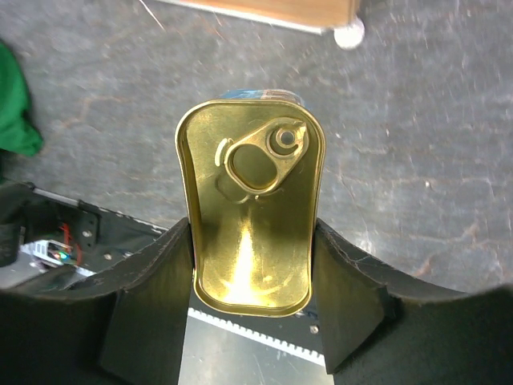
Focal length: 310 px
Can the hand, opened 2 centimetres, get around the gold tin?

no

please estimate depth for the gold tin
I need it in centimeters.

11.9 centimetres

